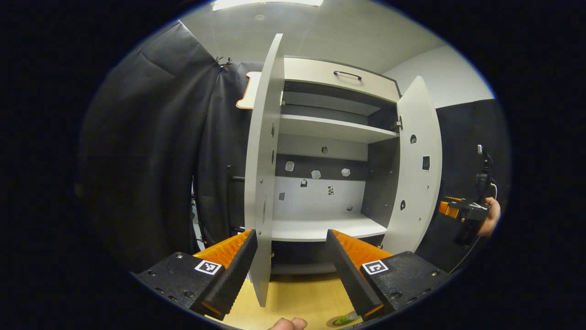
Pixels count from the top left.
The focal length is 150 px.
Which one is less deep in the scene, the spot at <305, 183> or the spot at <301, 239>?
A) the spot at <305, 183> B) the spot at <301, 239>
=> B) the spot at <301, 239>
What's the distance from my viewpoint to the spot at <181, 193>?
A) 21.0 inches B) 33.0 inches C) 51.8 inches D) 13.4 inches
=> A) 21.0 inches
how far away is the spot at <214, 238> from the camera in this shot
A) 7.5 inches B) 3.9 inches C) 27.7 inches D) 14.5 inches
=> C) 27.7 inches
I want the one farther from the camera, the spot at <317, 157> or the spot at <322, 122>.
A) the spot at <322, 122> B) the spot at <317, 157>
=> B) the spot at <317, 157>
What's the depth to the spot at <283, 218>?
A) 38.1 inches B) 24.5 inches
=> B) 24.5 inches
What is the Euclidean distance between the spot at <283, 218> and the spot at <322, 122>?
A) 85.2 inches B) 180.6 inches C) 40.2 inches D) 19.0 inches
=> D) 19.0 inches
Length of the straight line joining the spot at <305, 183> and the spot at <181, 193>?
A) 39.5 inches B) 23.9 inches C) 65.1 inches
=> B) 23.9 inches
